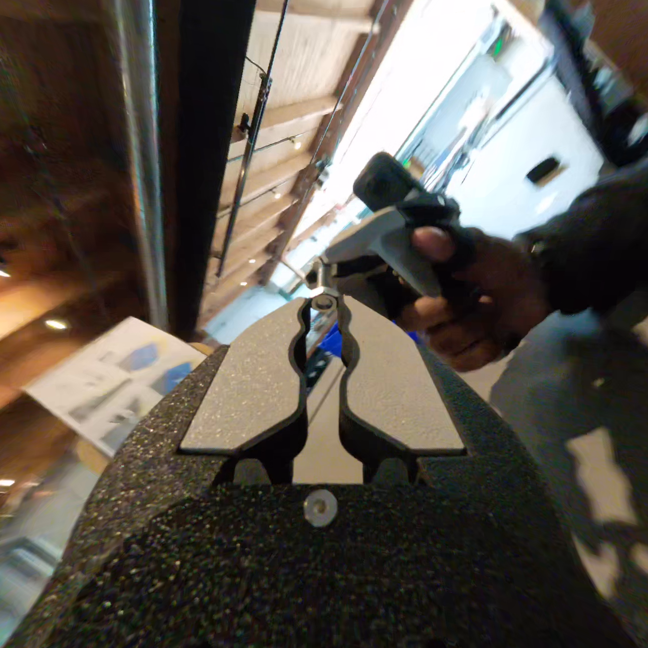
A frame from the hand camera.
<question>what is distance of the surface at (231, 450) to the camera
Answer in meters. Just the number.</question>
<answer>0.06</answer>
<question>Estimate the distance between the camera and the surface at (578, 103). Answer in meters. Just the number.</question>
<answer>0.68</answer>
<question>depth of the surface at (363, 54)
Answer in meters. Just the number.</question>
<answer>4.86</answer>
